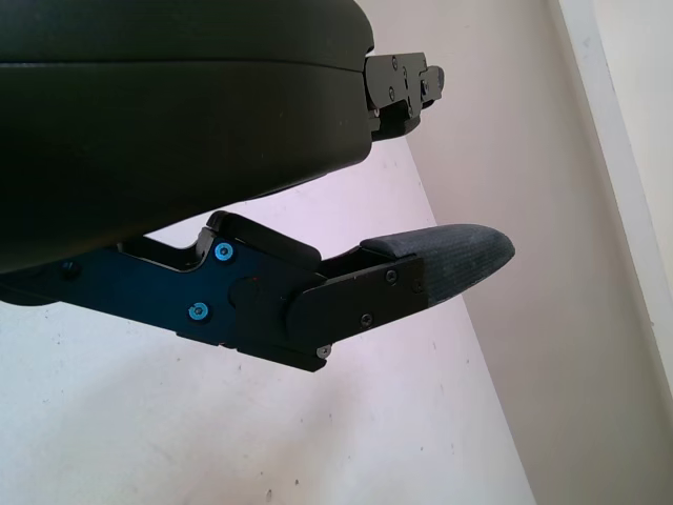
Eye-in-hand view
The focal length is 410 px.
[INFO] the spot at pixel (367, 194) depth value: 48.6 centimetres
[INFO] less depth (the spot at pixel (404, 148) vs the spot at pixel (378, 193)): the spot at pixel (378, 193)
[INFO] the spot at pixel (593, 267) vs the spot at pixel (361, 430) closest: the spot at pixel (361, 430)
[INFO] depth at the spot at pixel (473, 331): 69.7 centimetres
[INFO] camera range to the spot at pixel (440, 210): 68.8 centimetres
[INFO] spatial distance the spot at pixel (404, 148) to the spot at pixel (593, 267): 34.8 centimetres
